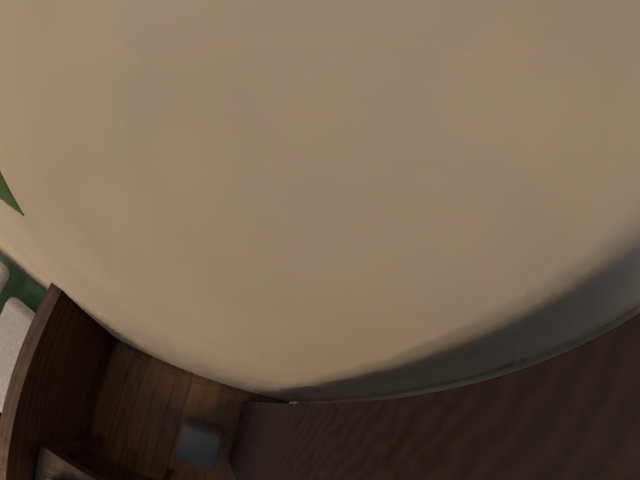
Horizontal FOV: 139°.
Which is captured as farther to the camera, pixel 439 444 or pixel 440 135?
pixel 439 444

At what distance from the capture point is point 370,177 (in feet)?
0.429

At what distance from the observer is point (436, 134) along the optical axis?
105mm

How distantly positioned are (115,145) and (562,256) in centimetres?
33.7

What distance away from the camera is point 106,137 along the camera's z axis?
0.128 m

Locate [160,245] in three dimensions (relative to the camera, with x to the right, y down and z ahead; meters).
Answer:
(-0.151, 0.005, 0.219)

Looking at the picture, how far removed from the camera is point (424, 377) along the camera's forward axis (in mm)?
465

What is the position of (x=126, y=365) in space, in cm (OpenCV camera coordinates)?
(-120.5, 78.1, 120.4)

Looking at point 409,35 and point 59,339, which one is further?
point 59,339

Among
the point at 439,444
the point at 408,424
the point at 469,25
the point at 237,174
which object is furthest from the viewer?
the point at 408,424

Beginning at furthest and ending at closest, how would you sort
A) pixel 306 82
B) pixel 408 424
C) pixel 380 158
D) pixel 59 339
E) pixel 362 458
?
pixel 59 339
pixel 362 458
pixel 408 424
pixel 380 158
pixel 306 82

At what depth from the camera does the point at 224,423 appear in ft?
4.178

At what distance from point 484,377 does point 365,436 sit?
32.2 centimetres

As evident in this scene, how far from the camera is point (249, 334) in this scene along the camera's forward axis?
376 millimetres

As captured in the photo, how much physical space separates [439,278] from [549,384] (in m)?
0.126

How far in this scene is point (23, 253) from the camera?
470 millimetres

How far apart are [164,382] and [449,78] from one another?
1.815 metres

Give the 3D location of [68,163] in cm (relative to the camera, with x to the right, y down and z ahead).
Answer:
(-22.0, -6.7, 14.9)

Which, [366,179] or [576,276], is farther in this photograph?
[576,276]

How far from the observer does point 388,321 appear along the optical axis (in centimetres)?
26.1

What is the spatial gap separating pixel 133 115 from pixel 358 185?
13.8 centimetres

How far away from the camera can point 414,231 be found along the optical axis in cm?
15.5

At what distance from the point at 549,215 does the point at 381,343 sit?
25.5 cm
